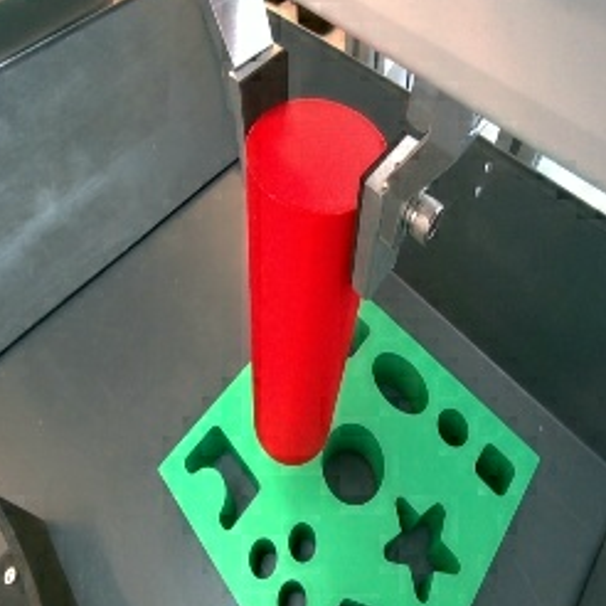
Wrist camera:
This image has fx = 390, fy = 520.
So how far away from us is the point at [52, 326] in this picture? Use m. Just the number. 0.458
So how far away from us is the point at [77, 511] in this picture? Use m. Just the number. 0.364
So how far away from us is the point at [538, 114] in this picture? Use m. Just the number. 0.065
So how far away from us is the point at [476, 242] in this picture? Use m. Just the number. 0.377
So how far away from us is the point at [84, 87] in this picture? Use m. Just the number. 0.453
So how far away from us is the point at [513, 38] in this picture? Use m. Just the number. 0.063
